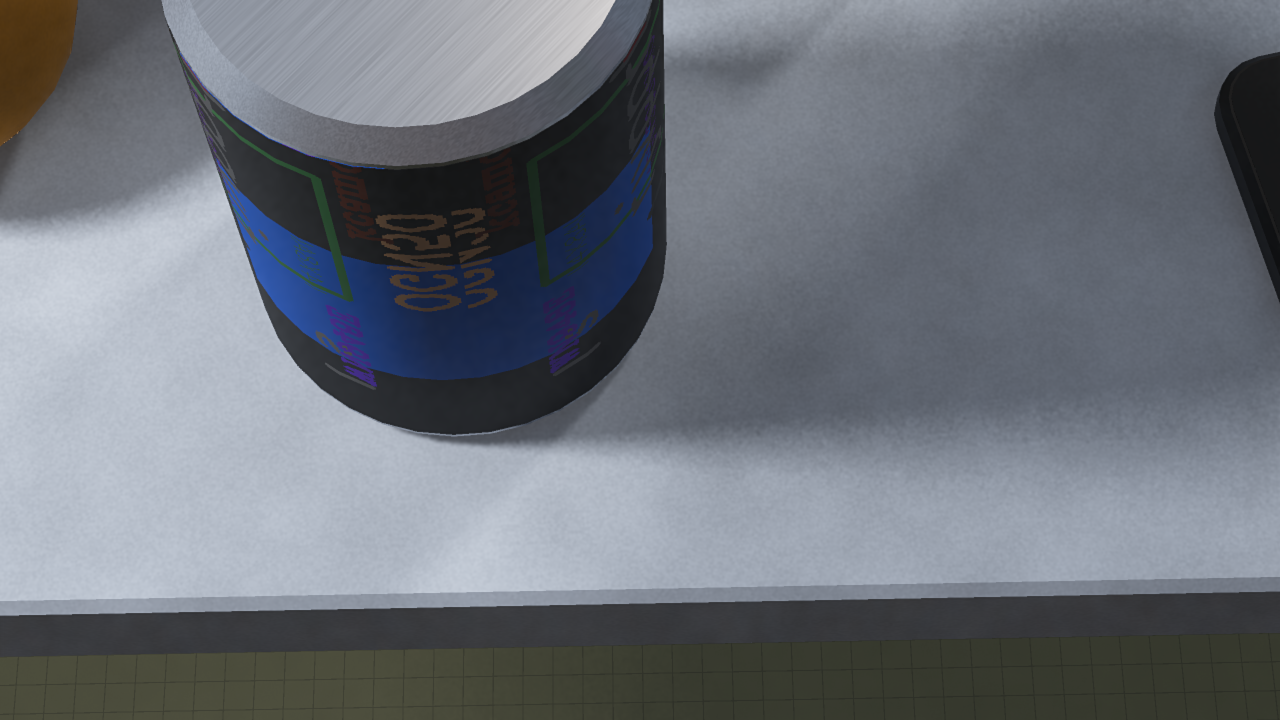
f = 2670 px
[request] The can located at (441, 192) — depth, in millimetres? Number only.
[reply] 385
[request] Point (291, 333) — depth, in millimetres? Number only.
[reply] 459
[request] Can you measure the can located at (441, 192) to point (261, 306), in millimetres? Number only.
[reply] 109
[request] Okay, point (350, 61) versus point (612, 518): which one's closer to the camera?
[reply] point (350, 61)
